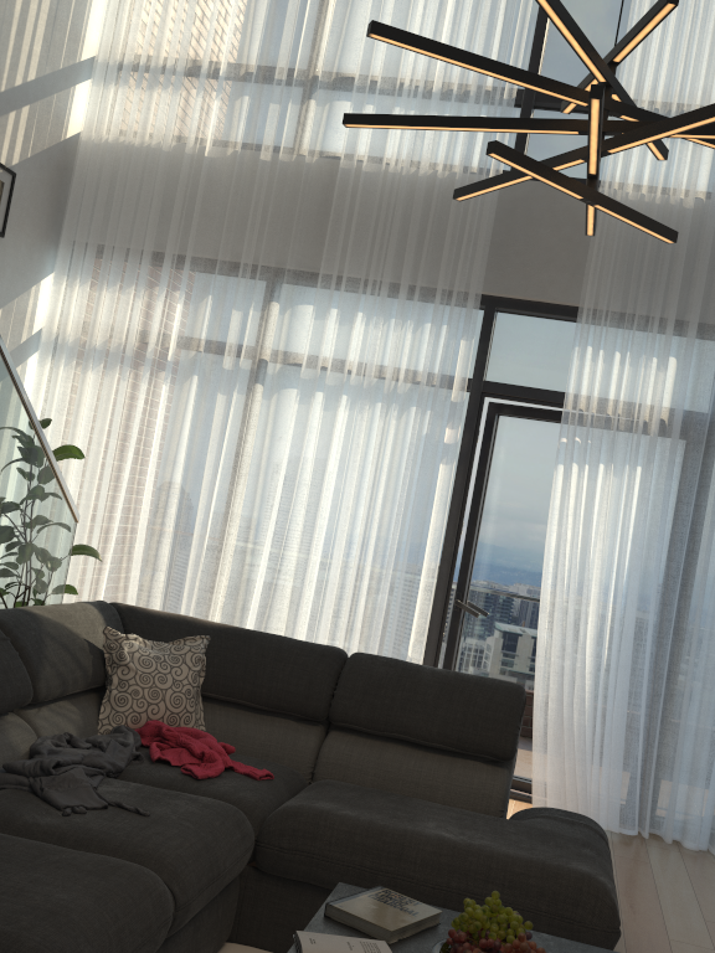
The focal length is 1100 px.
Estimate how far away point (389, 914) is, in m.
2.505
